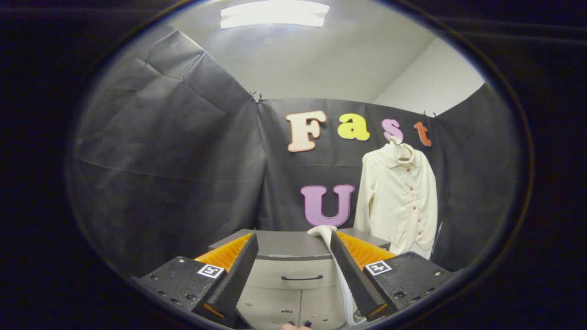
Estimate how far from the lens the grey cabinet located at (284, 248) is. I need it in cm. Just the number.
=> 39.2
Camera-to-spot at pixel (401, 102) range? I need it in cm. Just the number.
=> 159.6
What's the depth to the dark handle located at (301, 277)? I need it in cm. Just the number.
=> 27.4
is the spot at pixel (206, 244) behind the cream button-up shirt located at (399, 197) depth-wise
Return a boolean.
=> false
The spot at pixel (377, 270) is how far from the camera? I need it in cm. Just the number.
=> 6.4
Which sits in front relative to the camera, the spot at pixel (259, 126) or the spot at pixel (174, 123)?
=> spot at pixel (174, 123)
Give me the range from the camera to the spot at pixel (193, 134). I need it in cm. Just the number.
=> 43.2
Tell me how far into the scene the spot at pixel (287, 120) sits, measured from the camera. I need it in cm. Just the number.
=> 96.1
